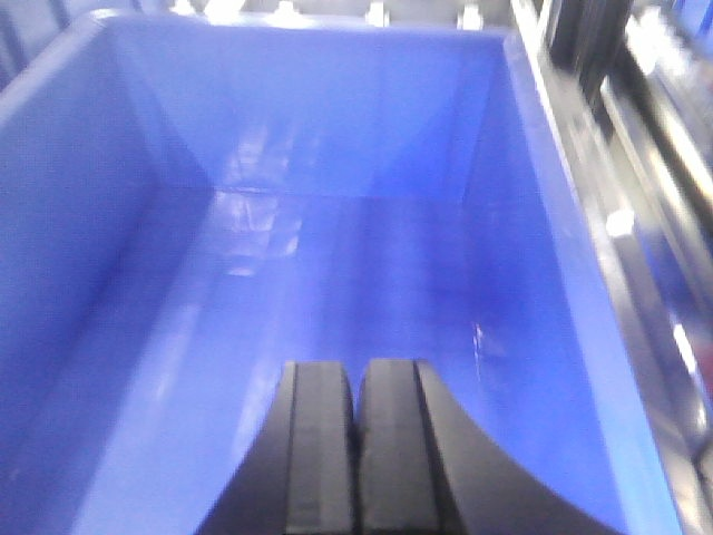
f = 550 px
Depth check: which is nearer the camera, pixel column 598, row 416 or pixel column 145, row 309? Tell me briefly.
Pixel column 598, row 416, I think.

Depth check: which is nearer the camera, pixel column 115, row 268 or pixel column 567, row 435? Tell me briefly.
Pixel column 567, row 435, I think.

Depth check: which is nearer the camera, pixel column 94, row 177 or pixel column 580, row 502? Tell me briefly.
Pixel column 580, row 502, I think.

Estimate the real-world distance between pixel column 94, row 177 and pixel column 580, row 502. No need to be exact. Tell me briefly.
Close to 40 centimeters.

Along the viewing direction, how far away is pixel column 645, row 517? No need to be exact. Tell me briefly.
About 18 centimeters.

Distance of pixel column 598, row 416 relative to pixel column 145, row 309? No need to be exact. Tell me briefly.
Approximately 35 centimeters.

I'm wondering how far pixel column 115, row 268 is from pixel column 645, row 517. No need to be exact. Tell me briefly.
My estimate is 43 centimeters.

